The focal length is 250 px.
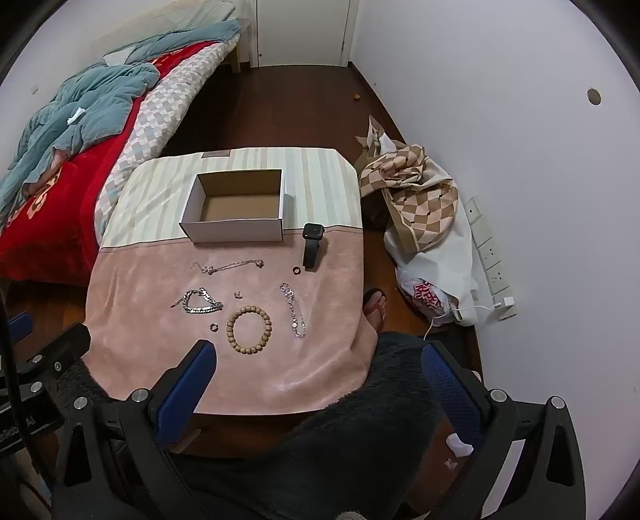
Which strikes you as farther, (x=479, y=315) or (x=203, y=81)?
(x=203, y=81)

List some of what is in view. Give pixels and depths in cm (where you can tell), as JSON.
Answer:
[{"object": "cloth-covered table", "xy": [136, 304], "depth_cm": 37.4}, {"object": "black smartwatch", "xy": [312, 244], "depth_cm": 40.7}, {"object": "wooden bead bracelet", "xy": [249, 329]}, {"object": "wall power strip", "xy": [490, 256], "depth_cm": 69.5}, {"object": "sandal", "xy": [374, 306], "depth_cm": 81.5}, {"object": "thin necklace", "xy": [228, 266]}]

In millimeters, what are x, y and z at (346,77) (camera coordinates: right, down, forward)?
(253, -1740, 1694)

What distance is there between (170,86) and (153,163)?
1.778ft

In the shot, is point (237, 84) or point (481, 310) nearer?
point (481, 310)

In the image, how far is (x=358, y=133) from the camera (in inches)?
51.72

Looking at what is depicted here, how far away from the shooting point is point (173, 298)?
390 millimetres

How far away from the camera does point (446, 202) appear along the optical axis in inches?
29.65

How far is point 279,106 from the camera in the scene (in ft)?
4.55

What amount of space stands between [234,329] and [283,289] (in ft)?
0.35

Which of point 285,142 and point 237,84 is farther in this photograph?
point 237,84

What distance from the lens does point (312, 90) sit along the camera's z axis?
4.992 ft

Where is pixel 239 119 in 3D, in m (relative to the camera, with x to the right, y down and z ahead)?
(-0.502, -0.969, 1.296)

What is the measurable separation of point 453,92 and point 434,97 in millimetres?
150

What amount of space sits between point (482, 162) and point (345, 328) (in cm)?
76.1

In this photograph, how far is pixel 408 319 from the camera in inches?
34.27

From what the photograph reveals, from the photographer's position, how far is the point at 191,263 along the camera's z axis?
0.42 m

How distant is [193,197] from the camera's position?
41.0 centimetres
